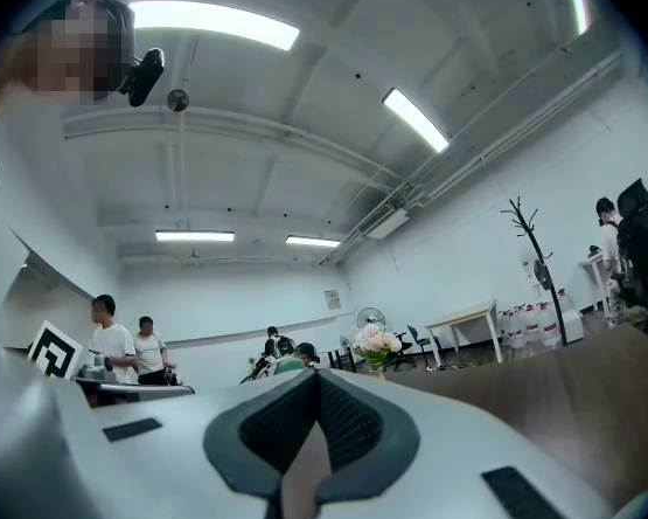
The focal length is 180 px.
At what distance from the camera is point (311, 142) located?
2193 mm

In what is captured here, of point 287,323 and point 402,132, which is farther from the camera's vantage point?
point 287,323

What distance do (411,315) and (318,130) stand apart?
11.747 ft

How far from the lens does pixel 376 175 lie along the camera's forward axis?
2.952m

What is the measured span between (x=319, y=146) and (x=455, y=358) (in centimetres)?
373.5

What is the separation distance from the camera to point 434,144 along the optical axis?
1.780 metres

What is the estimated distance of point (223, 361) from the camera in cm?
268.5

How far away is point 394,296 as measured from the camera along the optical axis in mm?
3685

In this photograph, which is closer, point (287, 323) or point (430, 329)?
point (430, 329)

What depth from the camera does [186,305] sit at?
2756mm

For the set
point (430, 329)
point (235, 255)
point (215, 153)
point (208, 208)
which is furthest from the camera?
point (235, 255)

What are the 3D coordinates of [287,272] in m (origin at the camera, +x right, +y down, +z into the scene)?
(-0.874, 0.319, 4.202)

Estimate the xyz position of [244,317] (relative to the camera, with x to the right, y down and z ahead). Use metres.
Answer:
(-1.604, 1.142, 3.250)

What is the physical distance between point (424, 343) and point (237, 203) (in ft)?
12.596

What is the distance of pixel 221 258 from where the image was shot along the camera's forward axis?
10.666 ft

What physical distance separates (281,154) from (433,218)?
2.786m

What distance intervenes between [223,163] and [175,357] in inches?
128.00

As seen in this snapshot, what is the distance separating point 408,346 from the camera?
269.5 cm

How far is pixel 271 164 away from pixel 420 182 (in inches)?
97.59

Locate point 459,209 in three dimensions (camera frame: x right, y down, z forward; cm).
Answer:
(231.1, -90.2, 260.2)

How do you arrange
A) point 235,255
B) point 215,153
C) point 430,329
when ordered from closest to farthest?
point 215,153 < point 430,329 < point 235,255

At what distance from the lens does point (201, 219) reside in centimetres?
257.4

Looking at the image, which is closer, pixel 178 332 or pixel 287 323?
pixel 178 332
